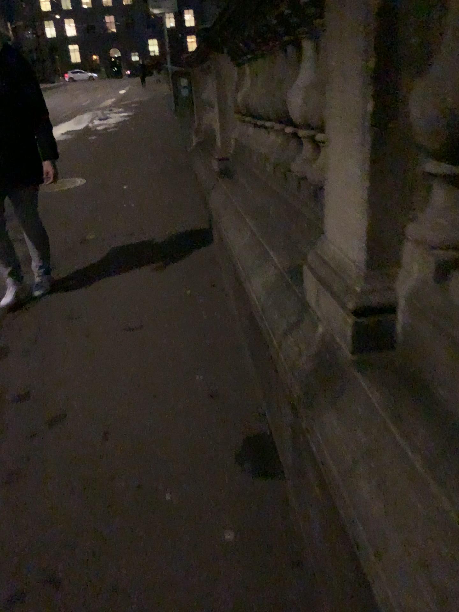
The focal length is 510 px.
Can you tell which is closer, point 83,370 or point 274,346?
point 274,346

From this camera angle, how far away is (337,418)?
1.13 meters

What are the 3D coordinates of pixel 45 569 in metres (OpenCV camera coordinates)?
(-0.55, 0.80, 1.51)

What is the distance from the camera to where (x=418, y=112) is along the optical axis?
1.00m

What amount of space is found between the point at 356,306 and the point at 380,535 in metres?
0.52

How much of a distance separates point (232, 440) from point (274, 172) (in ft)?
4.43

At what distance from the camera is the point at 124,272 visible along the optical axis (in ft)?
12.1

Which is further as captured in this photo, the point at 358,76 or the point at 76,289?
the point at 76,289

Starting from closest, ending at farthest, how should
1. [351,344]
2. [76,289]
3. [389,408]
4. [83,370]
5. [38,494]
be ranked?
1. [389,408]
2. [351,344]
3. [38,494]
4. [83,370]
5. [76,289]

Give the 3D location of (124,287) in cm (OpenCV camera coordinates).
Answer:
(-71, -8, 344)

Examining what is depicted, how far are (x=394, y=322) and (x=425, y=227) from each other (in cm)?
22

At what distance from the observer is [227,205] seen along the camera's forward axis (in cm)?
330

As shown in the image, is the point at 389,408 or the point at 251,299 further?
the point at 251,299

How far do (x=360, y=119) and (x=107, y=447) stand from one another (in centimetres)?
151

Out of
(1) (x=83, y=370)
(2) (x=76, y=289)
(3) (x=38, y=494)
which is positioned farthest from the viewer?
(2) (x=76, y=289)

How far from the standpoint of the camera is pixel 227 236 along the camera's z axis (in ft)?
9.15

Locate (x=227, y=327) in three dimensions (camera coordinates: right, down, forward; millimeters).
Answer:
(-7, 152, 2738)

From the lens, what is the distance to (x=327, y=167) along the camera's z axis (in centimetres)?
153

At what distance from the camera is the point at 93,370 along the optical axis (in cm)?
250

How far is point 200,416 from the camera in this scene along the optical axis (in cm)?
209

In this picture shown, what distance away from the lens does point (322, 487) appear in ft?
3.82

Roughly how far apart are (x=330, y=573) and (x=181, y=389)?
3.97 ft

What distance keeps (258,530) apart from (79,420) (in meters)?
0.96
